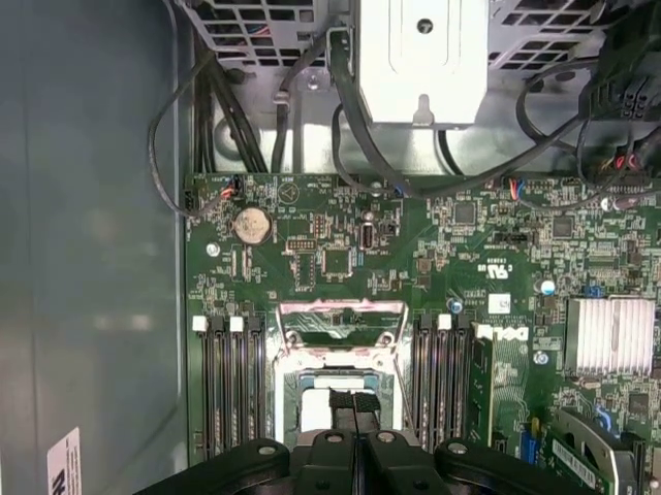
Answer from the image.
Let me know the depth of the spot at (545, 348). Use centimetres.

24.6 centimetres

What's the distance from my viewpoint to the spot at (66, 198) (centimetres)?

13.6 centimetres

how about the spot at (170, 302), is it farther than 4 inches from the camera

yes

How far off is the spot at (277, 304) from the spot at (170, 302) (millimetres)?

60 millimetres

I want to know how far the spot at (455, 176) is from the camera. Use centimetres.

23.9 centimetres

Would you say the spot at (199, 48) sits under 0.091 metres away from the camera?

no

